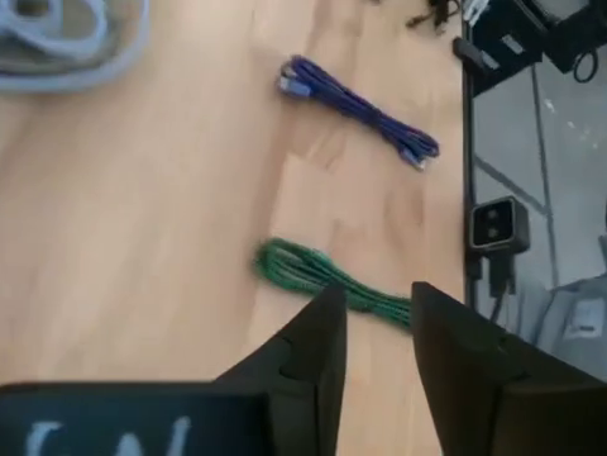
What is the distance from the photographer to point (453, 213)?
1.245ft

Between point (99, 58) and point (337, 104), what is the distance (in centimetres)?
16.5

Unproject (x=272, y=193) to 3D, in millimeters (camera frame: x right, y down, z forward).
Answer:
(-20, -23, 275)

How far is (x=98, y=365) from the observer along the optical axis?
196mm

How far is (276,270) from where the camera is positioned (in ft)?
0.825

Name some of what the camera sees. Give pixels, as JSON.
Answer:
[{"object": "green cable", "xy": [315, 279]}, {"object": "blue cable", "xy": [361, 113]}]

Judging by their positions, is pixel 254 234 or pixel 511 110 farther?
pixel 511 110

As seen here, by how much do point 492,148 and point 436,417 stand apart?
88.39 inches

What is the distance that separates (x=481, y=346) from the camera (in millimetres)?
67

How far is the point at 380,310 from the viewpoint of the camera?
0.290 meters

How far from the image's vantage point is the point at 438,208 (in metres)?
0.370

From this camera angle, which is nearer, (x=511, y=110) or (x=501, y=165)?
(x=501, y=165)

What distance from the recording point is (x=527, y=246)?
33.4 centimetres

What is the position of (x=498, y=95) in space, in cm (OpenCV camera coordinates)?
(113.8, -77.1, 228.1)

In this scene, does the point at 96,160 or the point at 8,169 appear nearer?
the point at 8,169

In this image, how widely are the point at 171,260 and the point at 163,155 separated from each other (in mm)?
62

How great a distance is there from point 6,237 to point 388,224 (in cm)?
24.0

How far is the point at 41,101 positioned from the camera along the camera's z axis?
217 millimetres
